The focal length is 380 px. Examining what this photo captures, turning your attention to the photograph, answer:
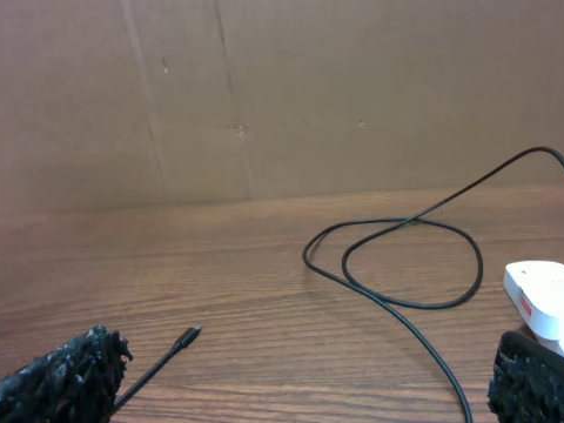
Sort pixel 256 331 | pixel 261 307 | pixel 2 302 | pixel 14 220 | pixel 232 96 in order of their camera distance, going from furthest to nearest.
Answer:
pixel 14 220
pixel 232 96
pixel 2 302
pixel 261 307
pixel 256 331

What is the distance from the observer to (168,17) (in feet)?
1.826

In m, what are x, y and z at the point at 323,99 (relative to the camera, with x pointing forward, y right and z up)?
(0.569, 0.063, 0.169)

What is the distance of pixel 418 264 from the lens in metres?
0.418

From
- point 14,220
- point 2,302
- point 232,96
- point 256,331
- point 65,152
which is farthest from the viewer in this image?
point 14,220

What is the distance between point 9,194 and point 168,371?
0.587 meters

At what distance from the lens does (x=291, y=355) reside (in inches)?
13.09

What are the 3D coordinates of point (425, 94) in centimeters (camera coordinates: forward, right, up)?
(54.1, 21.1, 17.1)

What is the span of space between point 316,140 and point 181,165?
231 mm

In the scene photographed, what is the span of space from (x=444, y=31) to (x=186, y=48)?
1.213 feet

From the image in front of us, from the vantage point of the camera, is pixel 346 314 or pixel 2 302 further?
pixel 2 302

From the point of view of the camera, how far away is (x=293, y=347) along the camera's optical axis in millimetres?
341

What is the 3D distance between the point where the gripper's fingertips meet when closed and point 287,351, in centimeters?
25.7

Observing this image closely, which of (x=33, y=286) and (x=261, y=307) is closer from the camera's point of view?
(x=261, y=307)

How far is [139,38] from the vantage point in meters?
0.576

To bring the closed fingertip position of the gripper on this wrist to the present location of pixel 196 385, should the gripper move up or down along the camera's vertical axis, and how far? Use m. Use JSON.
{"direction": "down", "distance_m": 0.109}

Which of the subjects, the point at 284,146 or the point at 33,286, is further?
the point at 284,146

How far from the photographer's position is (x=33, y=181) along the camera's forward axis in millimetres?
713

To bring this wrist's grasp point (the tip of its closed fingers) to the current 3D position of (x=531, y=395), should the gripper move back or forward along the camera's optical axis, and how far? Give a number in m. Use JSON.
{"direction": "back", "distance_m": 0.018}

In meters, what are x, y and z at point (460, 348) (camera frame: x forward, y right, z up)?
(0.307, 0.149, -0.115)

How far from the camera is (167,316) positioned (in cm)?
40.7

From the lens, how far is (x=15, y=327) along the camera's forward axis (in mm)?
432

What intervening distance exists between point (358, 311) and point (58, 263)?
1.396 feet

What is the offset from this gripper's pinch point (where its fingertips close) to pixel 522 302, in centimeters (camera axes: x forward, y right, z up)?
(20.4, 19.1, -4.1)

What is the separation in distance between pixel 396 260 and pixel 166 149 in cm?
41.8

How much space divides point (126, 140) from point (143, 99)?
0.079 meters

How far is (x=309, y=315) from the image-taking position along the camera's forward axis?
37.4cm
